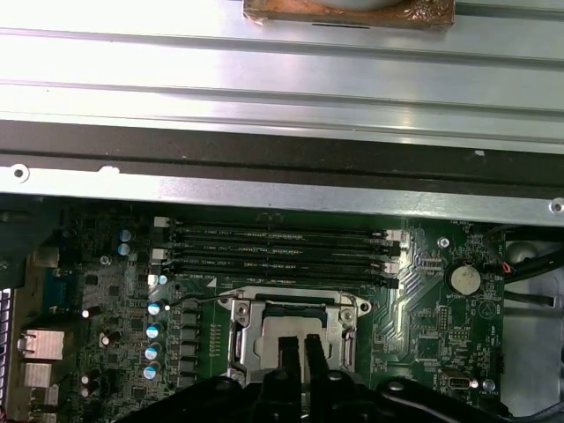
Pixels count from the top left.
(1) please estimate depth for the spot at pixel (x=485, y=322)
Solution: 23.6 cm.
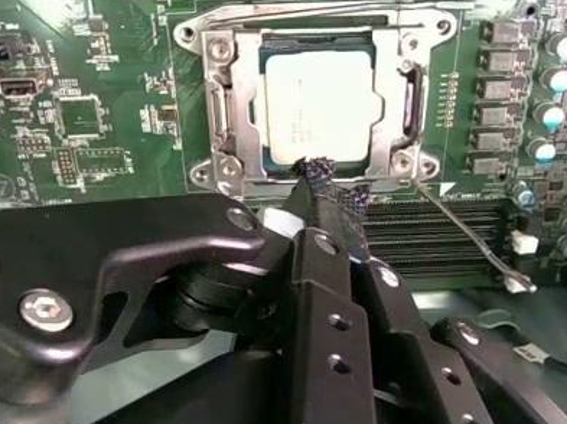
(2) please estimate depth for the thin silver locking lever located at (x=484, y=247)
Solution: 24.9 cm.
